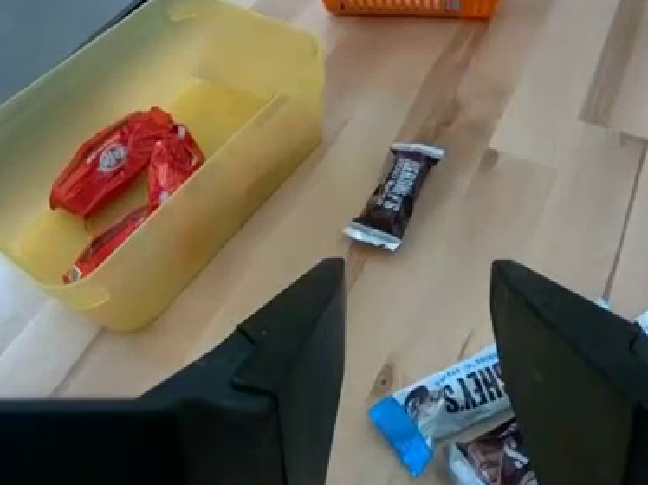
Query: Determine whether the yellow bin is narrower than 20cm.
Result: yes
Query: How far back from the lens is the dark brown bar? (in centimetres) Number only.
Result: 30.9
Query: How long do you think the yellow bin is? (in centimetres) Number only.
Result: 19.6
